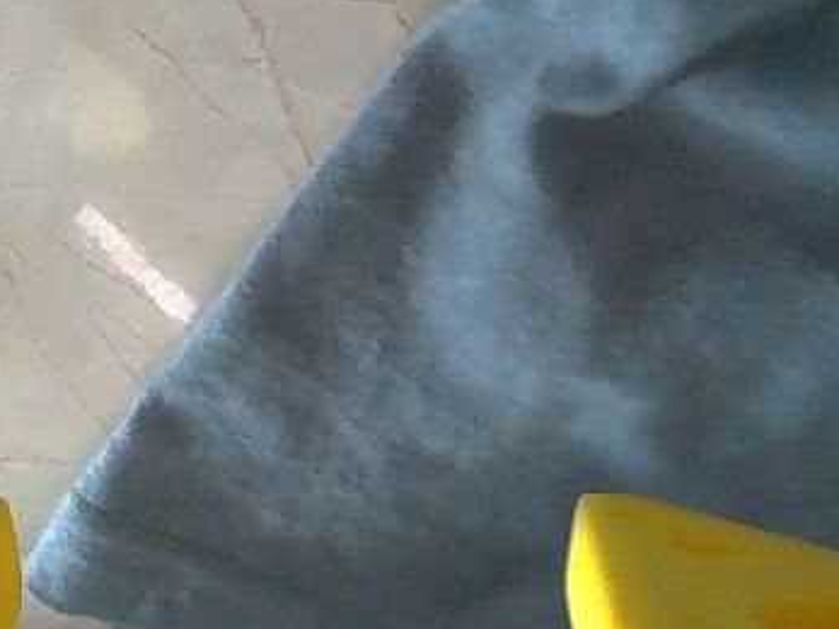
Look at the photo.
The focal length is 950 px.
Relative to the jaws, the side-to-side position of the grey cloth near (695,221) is 63 millimeters right.
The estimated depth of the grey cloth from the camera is 148 millimeters.
